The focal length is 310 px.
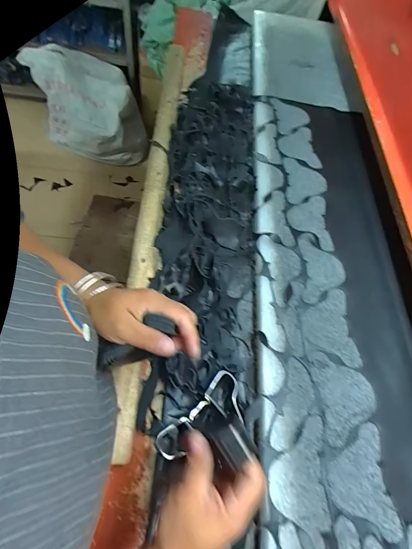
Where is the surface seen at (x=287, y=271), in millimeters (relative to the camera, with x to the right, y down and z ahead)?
(149, -6, 572)

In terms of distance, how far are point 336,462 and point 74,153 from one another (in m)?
1.809

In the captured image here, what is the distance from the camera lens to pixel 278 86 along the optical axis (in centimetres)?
85.5

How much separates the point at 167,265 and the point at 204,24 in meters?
0.728

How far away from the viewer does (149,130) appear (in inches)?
71.30

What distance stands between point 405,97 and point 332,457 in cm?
76.8

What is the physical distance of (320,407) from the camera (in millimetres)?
465

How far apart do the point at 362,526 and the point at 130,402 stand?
34.2 cm

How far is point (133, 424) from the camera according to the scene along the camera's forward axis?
0.429 meters

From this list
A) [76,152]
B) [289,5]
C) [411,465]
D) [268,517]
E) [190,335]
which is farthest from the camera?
[76,152]

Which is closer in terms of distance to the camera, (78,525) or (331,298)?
(78,525)

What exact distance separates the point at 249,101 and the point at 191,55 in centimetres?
23.4

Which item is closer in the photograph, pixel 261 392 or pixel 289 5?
pixel 261 392

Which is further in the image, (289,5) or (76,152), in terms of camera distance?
(76,152)

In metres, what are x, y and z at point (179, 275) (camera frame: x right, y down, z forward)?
(-0.047, 0.002, 0.545)

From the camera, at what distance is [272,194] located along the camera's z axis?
2.137 feet

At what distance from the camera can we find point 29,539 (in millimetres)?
195

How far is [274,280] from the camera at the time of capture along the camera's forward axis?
0.559 m

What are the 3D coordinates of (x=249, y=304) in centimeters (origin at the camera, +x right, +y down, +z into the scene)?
(8.0, 5.5, 57.3)

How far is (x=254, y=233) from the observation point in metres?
0.613

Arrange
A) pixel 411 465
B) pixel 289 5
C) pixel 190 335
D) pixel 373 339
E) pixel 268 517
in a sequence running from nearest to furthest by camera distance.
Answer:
pixel 190 335, pixel 268 517, pixel 411 465, pixel 373 339, pixel 289 5

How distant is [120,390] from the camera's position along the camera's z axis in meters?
0.417

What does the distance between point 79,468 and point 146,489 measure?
213 millimetres
